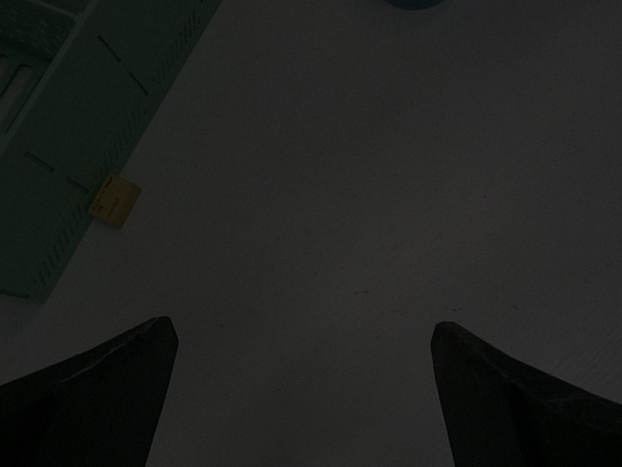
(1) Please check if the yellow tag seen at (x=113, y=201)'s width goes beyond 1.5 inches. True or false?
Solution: False
